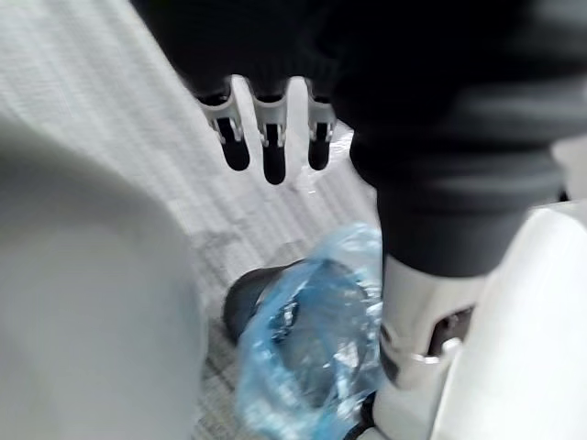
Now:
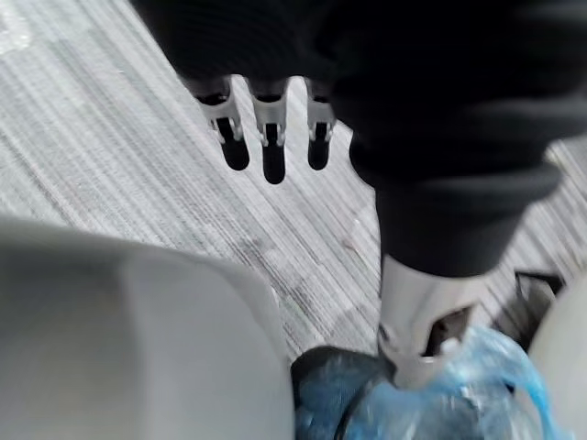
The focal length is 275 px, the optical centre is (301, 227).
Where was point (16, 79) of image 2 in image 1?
out of view
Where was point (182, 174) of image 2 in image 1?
[140, 98]
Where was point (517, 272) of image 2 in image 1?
hidden
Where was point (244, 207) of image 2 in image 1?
[200, 139]
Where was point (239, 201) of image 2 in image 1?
[196, 132]
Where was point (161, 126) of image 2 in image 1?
[121, 48]
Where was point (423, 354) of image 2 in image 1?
on the gripper
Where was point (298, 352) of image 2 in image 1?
[242, 270]
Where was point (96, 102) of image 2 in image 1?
[56, 14]
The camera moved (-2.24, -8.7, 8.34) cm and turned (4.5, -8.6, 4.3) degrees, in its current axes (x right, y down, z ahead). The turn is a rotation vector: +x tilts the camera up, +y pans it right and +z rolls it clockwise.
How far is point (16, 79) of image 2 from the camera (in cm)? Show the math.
Match in image 1: out of view, so can't triangulate
Depth by eye ≈ 45.1 cm
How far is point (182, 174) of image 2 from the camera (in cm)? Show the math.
Match in image 1: (140, 98)
Lens distortion: small
Corrected for the turn = (140, 98) rotated by (-4.5, 8.6, -4.3) degrees = (188, 141)
Shift in y = 141 - 174 = -33 px
Pixels from centre = 141 - 227 = -86 px
Depth = (focal length · move down - pixels from centre · move ahead) / shift = (275 · (-8.7) - (-86) · 8.34) / (-33) = (-2392.5 - (-717.24)) / (-33) = -1675.26 / (-33) = 50.8 cm
